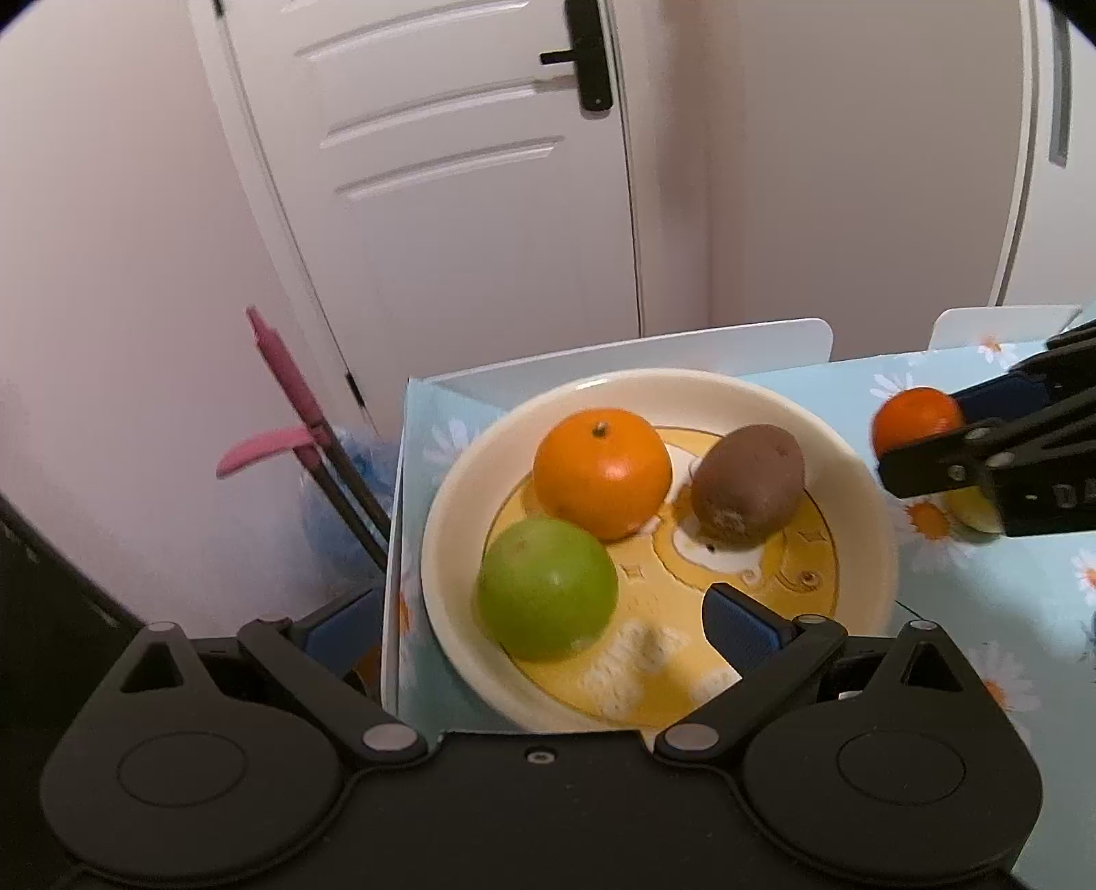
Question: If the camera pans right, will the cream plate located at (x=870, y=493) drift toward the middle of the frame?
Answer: yes

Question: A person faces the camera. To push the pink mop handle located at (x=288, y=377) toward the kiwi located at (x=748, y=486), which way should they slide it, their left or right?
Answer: left

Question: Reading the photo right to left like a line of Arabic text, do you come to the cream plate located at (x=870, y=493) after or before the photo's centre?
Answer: before

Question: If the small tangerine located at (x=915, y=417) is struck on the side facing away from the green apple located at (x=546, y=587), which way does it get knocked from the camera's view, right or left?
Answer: left

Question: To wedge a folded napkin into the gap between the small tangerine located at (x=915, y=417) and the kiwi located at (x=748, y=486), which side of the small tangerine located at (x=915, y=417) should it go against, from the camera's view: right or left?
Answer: left

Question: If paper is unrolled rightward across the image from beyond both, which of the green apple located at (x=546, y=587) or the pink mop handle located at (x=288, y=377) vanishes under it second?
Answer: the green apple

